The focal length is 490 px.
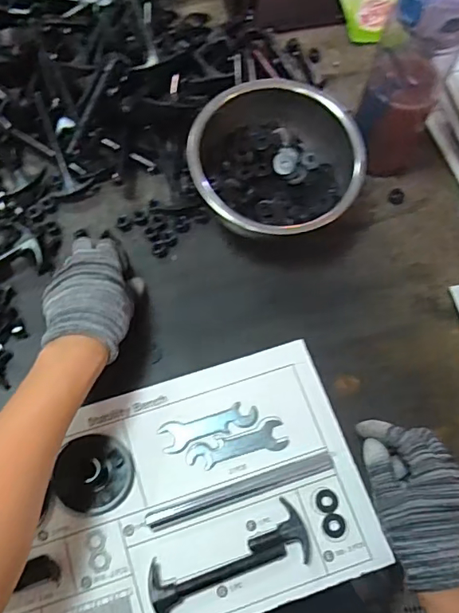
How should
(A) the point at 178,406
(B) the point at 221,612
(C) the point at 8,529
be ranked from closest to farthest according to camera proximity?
(C) the point at 8,529 < (B) the point at 221,612 < (A) the point at 178,406

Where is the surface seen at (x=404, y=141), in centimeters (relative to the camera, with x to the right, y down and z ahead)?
(19.4, -17.9, 58.6)

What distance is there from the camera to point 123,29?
0.622 m

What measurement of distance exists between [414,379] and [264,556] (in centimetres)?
23.2

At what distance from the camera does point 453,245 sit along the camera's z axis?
56.9 cm

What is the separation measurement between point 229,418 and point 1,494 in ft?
0.712

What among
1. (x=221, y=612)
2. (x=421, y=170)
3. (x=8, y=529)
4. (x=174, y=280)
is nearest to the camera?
(x=8, y=529)

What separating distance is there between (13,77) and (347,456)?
55.4 centimetres

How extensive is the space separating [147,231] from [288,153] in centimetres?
18.3

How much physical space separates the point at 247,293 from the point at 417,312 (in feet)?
0.595

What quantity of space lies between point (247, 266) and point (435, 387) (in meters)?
0.234

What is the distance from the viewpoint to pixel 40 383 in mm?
371

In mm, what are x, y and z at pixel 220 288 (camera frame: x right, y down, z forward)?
(-10, -17, 545)

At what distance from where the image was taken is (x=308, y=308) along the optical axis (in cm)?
53.8

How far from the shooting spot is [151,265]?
541 mm

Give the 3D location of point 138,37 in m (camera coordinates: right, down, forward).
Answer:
(-0.105, -0.301, 0.608)

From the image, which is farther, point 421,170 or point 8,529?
point 421,170

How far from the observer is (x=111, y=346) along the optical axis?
16.57 inches

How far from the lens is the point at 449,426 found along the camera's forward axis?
0.482 meters

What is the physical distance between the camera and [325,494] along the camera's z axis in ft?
1.432

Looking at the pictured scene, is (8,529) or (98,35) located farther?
(98,35)

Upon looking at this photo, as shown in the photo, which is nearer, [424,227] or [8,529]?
[8,529]

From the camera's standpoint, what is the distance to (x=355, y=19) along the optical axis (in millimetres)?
699
